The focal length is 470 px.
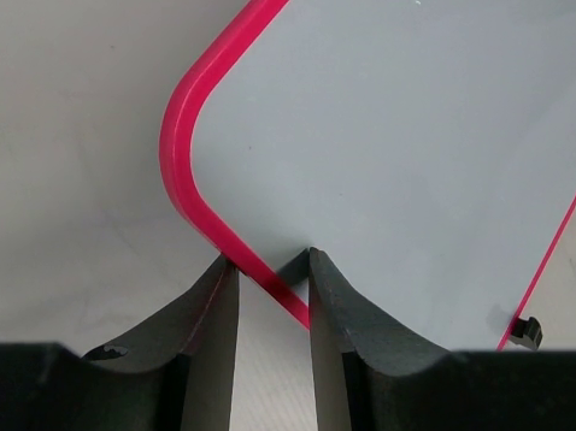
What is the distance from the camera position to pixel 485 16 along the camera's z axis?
0.643 feet

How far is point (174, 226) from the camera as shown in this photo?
0.933ft

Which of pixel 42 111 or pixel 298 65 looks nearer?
pixel 298 65

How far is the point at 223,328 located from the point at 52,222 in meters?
0.203

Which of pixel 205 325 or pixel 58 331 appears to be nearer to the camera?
pixel 205 325

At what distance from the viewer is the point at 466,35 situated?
7.47 inches

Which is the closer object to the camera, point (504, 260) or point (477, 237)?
point (477, 237)

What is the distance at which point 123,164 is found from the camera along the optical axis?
0.281m

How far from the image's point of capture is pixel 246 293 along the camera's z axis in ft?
0.955

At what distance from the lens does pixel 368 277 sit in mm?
181

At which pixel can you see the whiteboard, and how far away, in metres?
(433,116), 0.187 metres

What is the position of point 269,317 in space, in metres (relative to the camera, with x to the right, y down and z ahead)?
(-0.012, 0.063, 0.293)

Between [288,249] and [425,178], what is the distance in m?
0.076

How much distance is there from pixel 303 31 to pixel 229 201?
0.053m

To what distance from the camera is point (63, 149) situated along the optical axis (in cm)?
27.2

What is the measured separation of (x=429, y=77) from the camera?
0.588 feet

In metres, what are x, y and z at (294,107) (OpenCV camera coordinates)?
(0.002, -0.032, 0.139)

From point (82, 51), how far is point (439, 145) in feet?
0.717
